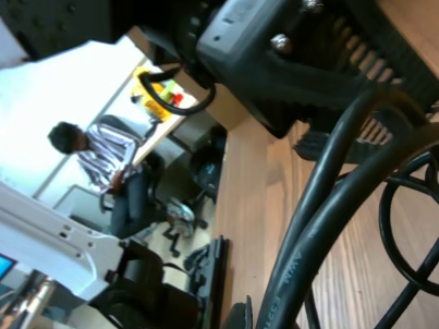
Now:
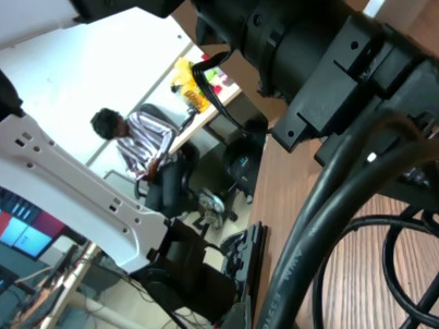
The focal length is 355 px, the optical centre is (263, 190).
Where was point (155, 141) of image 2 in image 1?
[117, 152]
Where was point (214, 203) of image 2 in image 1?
[182, 212]
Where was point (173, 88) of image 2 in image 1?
[133, 99]
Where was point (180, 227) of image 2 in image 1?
[136, 247]
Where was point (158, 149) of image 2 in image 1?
[121, 161]
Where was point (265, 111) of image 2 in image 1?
[223, 122]
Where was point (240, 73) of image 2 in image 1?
[195, 86]
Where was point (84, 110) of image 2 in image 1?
[40, 125]
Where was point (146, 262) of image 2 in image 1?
[105, 284]
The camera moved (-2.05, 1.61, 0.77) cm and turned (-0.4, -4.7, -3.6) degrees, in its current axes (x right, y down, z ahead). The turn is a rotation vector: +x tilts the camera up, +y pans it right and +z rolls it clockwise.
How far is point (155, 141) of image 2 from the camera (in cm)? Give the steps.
In image 1: (117, 152)
Lens distortion: small
With the camera's turn undone = (117, 152) rotated by (0.4, 4.7, 3.6) degrees = (153, 143)
Parallax in x = 153 − 155 = -2 px, too small to triangulate
Depth ≈ 257.5 cm
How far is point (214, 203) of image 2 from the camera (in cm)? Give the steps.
In image 1: (182, 212)
Lens distortion: small
With the camera's turn undone = (182, 212) rotated by (0.4, 4.7, 3.6) degrees = (211, 205)
Parallax in x = 211 − 214 = -3 px, too small to triangulate
Depth ≈ 259.8 cm
